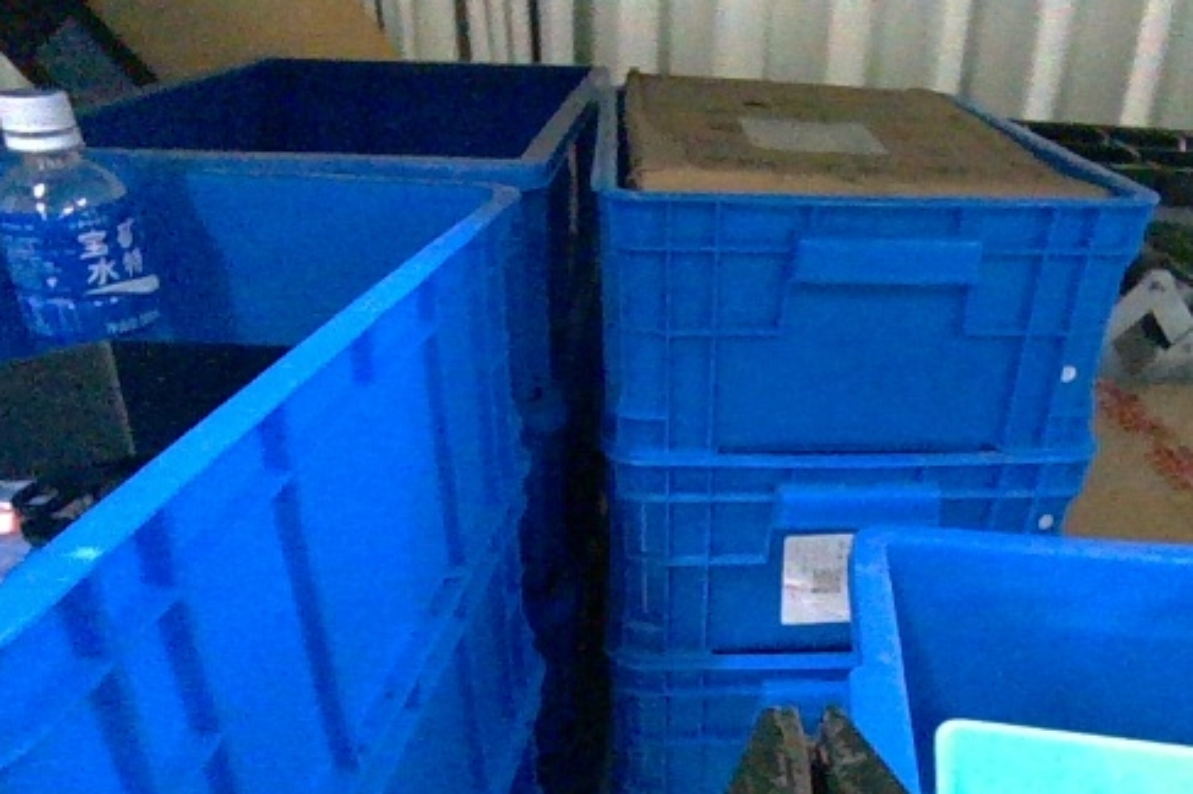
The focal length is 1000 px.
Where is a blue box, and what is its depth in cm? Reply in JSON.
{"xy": [777, 322], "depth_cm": 56.6}
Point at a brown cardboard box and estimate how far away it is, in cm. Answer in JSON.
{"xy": [701, 136], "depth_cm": 66.3}
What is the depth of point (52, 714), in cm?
21.0
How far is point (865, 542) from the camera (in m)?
0.488
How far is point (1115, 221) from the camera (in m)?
0.559
